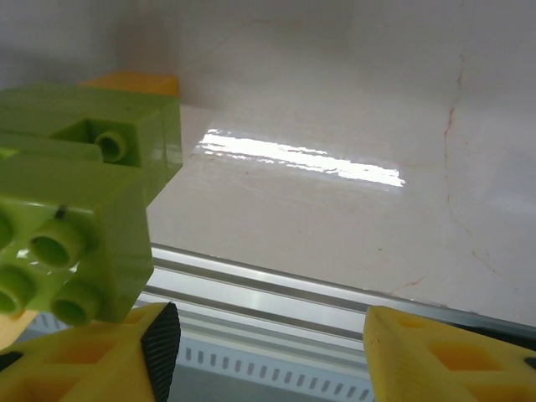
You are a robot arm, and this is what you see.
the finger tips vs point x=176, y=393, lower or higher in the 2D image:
higher
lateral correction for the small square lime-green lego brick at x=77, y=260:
left 3.8 centimetres
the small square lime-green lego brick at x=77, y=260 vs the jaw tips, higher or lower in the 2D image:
higher
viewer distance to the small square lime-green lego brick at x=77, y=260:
6.4 centimetres
